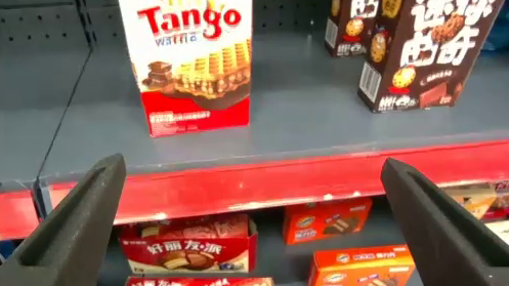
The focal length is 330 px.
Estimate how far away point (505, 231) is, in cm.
54.0
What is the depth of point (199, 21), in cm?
27.3
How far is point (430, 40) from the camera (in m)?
0.29
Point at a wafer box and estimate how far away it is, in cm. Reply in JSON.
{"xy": [357, 272], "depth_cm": 55.5}
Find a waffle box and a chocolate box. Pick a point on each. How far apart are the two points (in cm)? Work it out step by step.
Waffle box: at (186, 27), depth ≈ 27.4 cm
Chocolate box: at (432, 24), depth ≈ 27.8 cm
Gap in the image plane ≈ 20.9 cm
Depth gap = 27.8 - 27.4 = 0.4 cm
Distance = √(gap in the image plane² + depth gap²) = √(20.9² + 0.4²) = 20.9 cm
